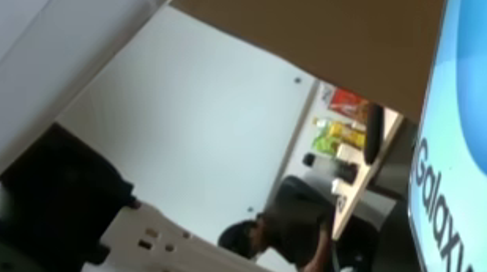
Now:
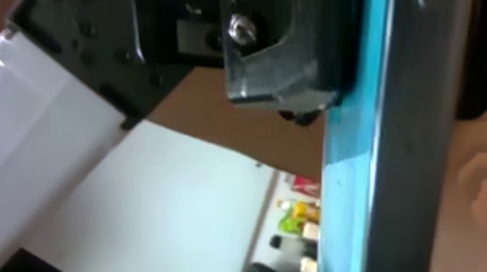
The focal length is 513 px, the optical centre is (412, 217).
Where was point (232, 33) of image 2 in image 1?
moved
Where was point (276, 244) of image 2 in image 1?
[309, 162]
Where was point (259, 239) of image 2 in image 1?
[293, 155]
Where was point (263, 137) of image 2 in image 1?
[309, 42]
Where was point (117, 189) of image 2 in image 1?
[156, 90]
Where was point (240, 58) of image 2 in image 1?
moved
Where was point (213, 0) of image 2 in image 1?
moved
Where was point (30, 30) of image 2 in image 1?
moved
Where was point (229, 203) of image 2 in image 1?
[265, 115]
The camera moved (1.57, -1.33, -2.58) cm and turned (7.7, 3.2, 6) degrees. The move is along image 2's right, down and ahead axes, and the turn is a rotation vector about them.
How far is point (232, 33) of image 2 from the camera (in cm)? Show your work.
Match in image 1: it moved, so can't triangulate
Depth by eye ≈ 10.9 cm
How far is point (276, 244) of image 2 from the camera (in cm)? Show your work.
Match in image 1: (309, 162)
Lens distortion: small
Corrected for the turn = (309, 162) rotated by (-7.7, -3.2, -6) degrees = (278, 243)
Disparity in x = 278 - 276 = 2 px, too small to triangulate
Depth by eye ≈ 248.9 cm
